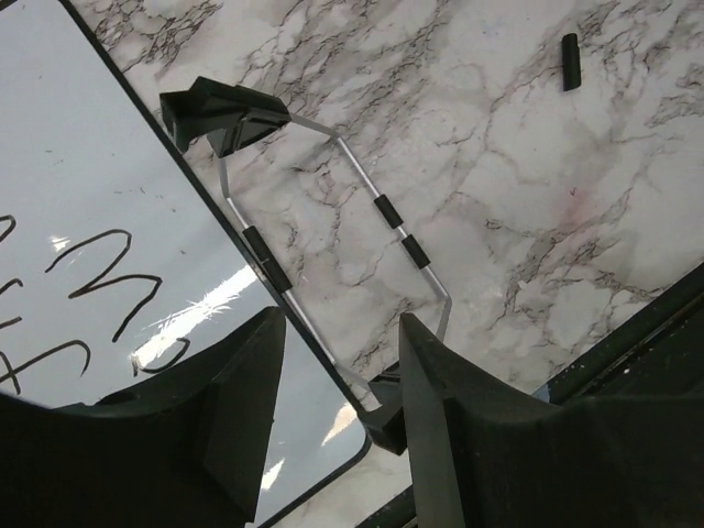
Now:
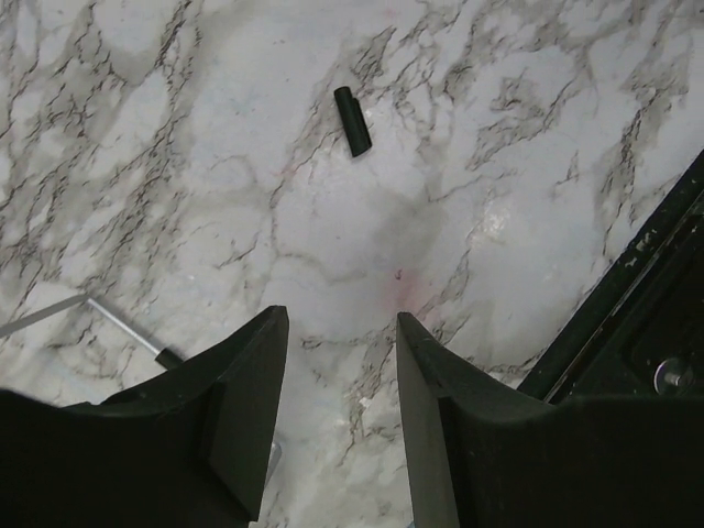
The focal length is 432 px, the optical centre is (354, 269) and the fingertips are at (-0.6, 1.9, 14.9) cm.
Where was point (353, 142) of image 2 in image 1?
[568, 78]
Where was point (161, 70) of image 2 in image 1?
out of view
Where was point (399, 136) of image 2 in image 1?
[600, 85]
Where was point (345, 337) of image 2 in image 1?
[520, 228]
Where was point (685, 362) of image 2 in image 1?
out of view
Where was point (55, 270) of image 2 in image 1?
[314, 110]
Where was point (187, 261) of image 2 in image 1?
[416, 133]
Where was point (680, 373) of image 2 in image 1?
out of view
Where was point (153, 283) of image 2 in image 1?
[385, 142]
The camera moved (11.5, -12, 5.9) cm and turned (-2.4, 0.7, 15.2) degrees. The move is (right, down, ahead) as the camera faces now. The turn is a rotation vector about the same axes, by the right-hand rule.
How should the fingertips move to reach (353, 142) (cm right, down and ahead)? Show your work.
Match in image 1: (568, 78)
Lens distortion: small
Without the rotation = (568, 78) rotated by (2.4, -0.7, -15.2) degrees = (505, 7)
Parallax in x = 505 - 353 = 152 px
Pixels from centre = 505 - 354 = 151 px
Depth = (focal length · move right - pixels from centre · move ahead) / parallax = (432 · 11.5 - 151 · 5.9) / 152 = (4968 - 890.9) / 152 = 4077.1 / 152 = 26.8 cm
Right of the camera = (x - centre x) · depth / focal length = (353 - 354) · 26.8 / 432 = -0.1 cm
Down from the camera = (y - centre y) · depth / focal length = (142 - 269) · 26.8 / 432 = -7.9 cm
Offset = (right, down, depth) - fingertips = (-0.1, -7.9, 26.8) - (-0.6, 1.9, 14.9) = (0.5, -9.8, 11.9) cm
Is that point where the fingertips would close? no
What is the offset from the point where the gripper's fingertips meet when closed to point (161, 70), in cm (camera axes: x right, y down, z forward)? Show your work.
Match in image 1: out of view, so can't triangulate
Estimated depth ≈ 26.0 cm
Right of the camera ≈ -11.8 cm
Down from the camera ≈ -12.1 cm
Offset = (right, down, depth) - fingertips = (-11.8, -12.1, 26.0) - (-0.6, 1.9, 14.9) = (-11.2, -14.0, 11.1) cm
Is that point where the fingertips would close? no
